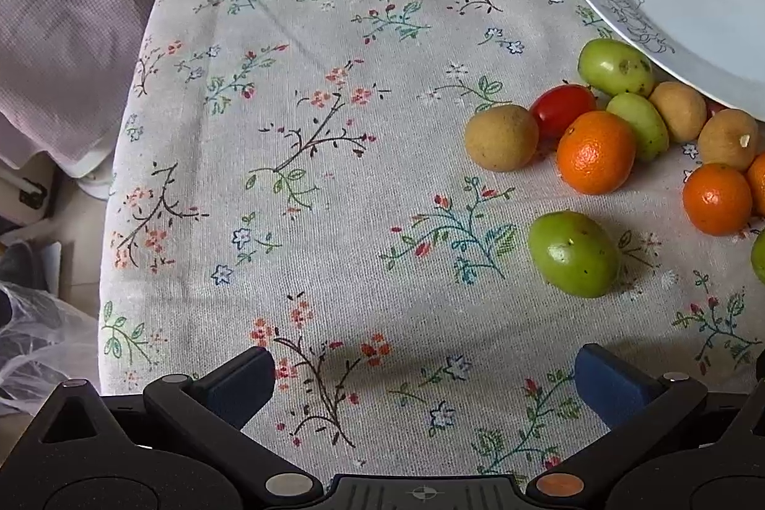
1. open gripper how much for the green fruit at <571, 248> (inches)? Return JSON.
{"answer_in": 1.4}
2. Which is at a greater distance from the camera, the green fruit at <571, 248> or the red tomato at <560, 105>? Return JSON.
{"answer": "red tomato"}
3. Any idea how far the green fruit at <571, 248> is from the plastic bag at <51, 331> (inches)? Return JSON.
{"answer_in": 21.6}
